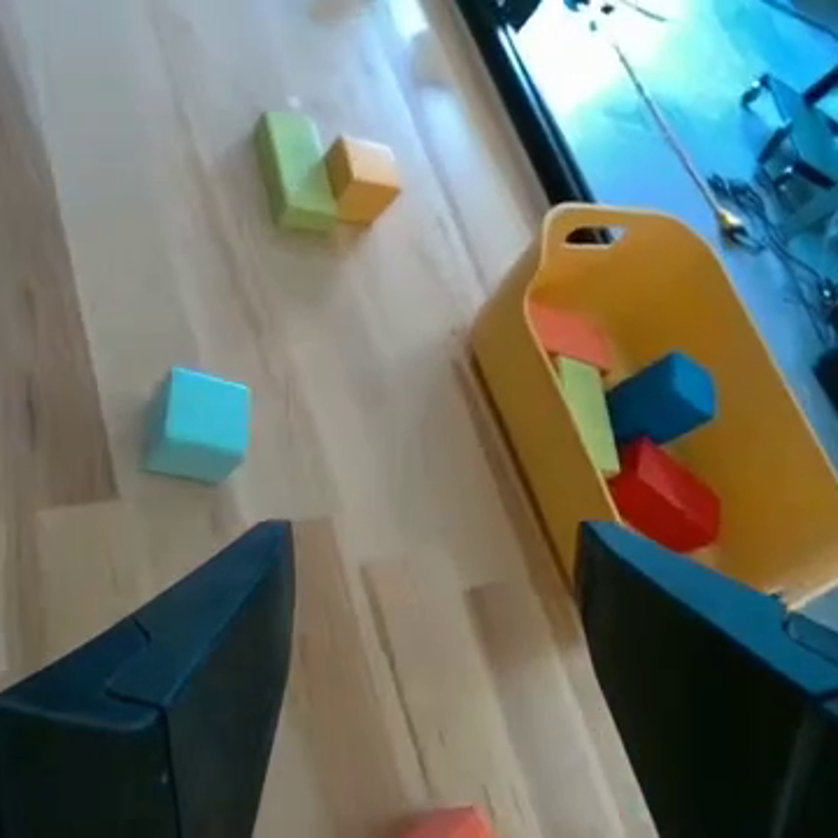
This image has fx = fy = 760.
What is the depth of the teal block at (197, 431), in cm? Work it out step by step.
Real size ~ 3.9 cm
Opposite edges: (188, 478), (209, 373)
Apparent size = sqrt((209 - 188)**2 + (478 - 373)**2) = 107 px
Depth = focal length * real size / apparent size = 760 * 3.9 / 107 = 27.7 cm
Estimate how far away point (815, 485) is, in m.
0.377
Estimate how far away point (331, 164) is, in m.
0.373
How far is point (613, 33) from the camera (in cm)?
275.9
